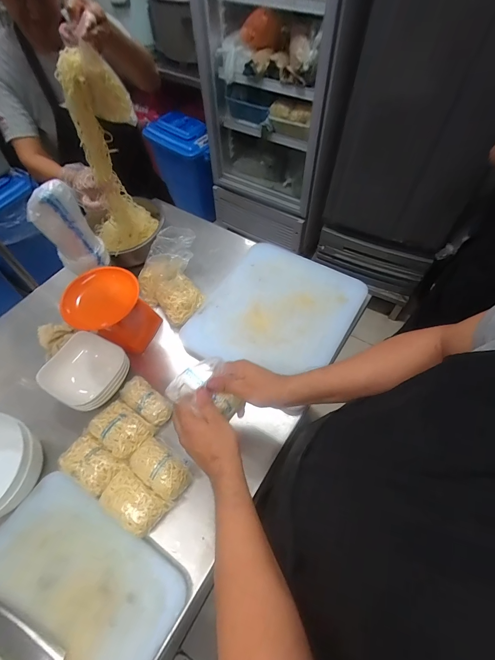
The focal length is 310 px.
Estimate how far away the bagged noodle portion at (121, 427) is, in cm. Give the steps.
Edge pixels: (99, 412), (137, 447)
True size ≈ 10.2 cm
Size in the image = sqrt((137 - 99)^2 + (447 - 412)^2) = 52 px
Depth = focal length * true size / size in the image = 310 * 10.2 / 52 = 60.8 cm
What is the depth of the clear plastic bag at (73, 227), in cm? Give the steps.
Edge pixels: (39, 185), (88, 270)
True size ≈ 21.2 cm
Size in the image = sqrt((88 - 39)^2 + (270 - 185)^2) = 98 px
Depth = focal length * true size / size in the image = 310 * 21.2 / 98 = 67.1 cm
